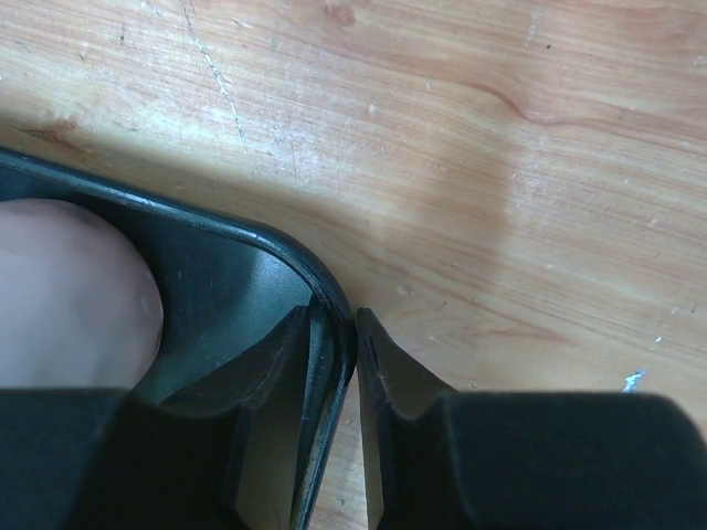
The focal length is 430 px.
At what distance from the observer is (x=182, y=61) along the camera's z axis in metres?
0.133

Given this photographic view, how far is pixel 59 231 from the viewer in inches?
5.30

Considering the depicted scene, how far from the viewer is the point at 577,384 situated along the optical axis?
0.459ft

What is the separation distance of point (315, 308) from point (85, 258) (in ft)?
0.246

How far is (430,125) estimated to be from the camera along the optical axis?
12.2cm

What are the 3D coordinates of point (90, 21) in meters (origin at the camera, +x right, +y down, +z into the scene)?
(-0.083, -0.077, 0.136)

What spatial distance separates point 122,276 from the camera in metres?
0.143

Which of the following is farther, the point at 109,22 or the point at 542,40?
the point at 109,22

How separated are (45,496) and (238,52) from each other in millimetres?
127

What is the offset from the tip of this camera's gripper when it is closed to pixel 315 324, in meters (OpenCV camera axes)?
(-0.006, 0.002, 0.002)

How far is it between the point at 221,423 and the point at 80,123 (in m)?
0.148

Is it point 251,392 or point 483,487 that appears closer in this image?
point 483,487

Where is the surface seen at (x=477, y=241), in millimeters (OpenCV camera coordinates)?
(39, -6, 131)

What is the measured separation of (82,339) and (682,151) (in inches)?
6.80

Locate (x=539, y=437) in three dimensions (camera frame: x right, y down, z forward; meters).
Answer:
(0.014, 0.013, 0.031)

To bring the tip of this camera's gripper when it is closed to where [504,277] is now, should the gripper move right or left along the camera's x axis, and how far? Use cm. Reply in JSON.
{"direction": "right", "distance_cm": 5.4}

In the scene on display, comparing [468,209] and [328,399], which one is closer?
[468,209]

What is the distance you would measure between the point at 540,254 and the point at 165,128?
12.7cm

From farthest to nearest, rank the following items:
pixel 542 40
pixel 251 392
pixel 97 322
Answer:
pixel 97 322 > pixel 542 40 > pixel 251 392

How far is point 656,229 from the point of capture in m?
0.117

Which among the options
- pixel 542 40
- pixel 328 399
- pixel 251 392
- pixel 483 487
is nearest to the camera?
pixel 483 487

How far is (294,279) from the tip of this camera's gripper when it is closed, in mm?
19

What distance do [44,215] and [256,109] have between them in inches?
3.02

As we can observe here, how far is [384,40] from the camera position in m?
0.117

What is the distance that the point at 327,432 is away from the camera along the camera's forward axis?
0.154 metres

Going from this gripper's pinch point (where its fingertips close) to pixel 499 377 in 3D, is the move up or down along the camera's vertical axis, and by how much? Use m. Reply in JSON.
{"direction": "down", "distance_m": 0.019}

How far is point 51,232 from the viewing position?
0.436ft
